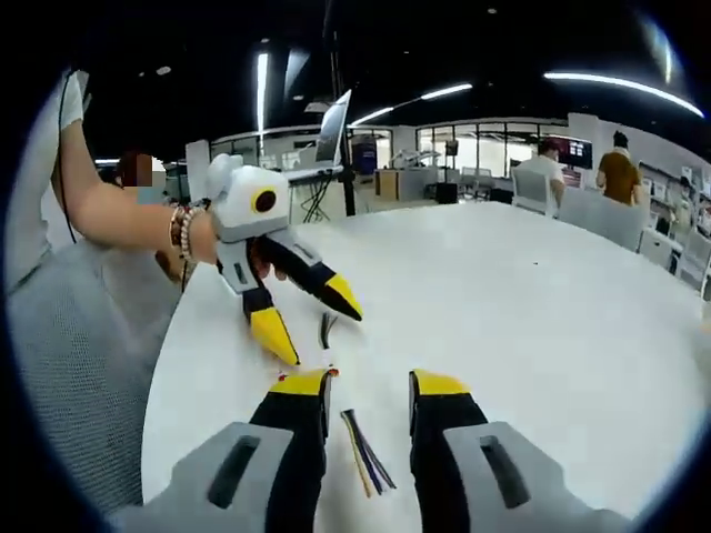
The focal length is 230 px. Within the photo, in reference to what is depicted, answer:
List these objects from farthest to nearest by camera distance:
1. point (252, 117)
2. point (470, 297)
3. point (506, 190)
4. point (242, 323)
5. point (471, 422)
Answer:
1. point (252, 117)
2. point (506, 190)
3. point (470, 297)
4. point (242, 323)
5. point (471, 422)

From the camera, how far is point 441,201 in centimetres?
459.7

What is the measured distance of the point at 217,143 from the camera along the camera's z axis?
440.0 centimetres

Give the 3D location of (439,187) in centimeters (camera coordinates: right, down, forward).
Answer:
(157.2, -174.9, 453.2)

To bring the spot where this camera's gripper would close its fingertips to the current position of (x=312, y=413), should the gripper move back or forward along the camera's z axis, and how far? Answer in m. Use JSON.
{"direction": "back", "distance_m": 0.055}

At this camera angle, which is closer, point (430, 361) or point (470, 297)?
point (430, 361)

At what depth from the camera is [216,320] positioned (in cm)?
25.2

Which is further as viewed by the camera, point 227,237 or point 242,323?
point 242,323

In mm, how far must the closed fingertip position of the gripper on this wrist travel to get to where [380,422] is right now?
55

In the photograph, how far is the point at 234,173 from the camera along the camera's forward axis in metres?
0.18

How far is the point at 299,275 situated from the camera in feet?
0.75

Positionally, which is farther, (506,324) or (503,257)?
(503,257)

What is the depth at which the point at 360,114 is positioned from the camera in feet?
16.39

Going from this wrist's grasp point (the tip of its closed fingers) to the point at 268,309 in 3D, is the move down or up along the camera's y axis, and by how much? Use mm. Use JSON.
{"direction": "up", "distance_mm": 24}

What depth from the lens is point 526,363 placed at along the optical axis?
6.69 inches

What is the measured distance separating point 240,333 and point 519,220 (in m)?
0.82

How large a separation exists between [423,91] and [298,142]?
3.29 metres

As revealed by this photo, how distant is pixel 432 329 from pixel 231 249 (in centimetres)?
21.7

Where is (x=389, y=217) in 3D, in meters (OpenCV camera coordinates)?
(0.074, -0.158, 0.677)

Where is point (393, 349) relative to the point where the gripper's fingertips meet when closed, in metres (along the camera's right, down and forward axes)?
(0.016, 0.018, 0.082)

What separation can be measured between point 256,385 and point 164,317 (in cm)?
23.9

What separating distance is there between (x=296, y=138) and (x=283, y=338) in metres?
6.27

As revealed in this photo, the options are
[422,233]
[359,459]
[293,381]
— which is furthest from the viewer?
[422,233]

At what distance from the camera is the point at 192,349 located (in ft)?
0.66

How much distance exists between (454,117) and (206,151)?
6.18m

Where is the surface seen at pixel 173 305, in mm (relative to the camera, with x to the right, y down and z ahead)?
(-310, 58, 288)

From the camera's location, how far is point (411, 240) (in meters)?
0.48
